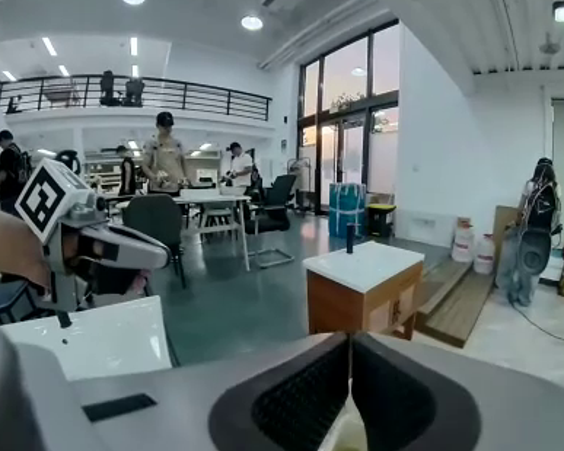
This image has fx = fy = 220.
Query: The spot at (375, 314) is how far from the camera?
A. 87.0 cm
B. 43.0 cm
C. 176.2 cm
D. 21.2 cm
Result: A
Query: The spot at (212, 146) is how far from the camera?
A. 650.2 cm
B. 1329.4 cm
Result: A
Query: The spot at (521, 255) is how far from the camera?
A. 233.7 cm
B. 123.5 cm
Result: B
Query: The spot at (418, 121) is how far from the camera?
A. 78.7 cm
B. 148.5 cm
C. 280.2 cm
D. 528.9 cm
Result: C
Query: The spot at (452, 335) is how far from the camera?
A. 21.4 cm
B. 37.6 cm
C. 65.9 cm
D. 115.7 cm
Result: D
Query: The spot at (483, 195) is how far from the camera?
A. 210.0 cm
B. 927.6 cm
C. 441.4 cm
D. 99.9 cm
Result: A
